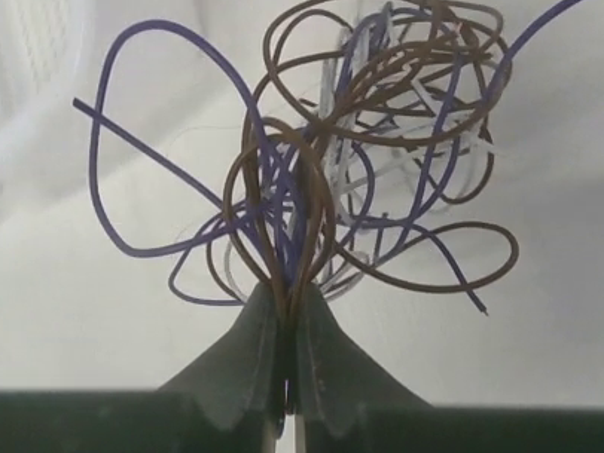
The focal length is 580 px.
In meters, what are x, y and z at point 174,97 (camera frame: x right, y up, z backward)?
(-0.079, 0.080, -0.358)

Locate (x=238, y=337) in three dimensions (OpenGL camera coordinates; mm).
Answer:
(-11, -20, -102)

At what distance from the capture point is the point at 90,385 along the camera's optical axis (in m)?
0.441

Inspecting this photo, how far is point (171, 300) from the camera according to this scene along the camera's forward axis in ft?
1.223

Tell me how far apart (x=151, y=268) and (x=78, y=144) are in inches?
4.43

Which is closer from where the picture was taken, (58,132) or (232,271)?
(58,132)

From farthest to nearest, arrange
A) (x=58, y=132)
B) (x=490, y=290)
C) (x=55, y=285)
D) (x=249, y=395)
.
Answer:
(x=55, y=285), (x=58, y=132), (x=490, y=290), (x=249, y=395)

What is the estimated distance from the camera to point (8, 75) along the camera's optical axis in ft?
1.450

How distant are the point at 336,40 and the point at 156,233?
0.573 ft

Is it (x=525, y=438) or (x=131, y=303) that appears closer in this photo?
(x=525, y=438)

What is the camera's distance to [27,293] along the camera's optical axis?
49.1cm

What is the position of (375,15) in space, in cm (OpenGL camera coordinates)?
(2.7, 7.7, -21.1)

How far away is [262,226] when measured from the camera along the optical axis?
0.137 m

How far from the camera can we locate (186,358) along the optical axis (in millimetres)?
369

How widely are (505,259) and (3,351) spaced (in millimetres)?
472

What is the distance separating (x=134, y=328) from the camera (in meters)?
0.400

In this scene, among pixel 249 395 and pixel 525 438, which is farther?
pixel 249 395

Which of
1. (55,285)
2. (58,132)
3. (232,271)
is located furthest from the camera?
(55,285)

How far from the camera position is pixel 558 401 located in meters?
0.232

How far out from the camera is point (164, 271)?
1.231 feet

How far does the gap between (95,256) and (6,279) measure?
0.481 ft

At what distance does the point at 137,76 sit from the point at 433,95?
0.194 meters

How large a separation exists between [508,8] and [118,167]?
0.889ft
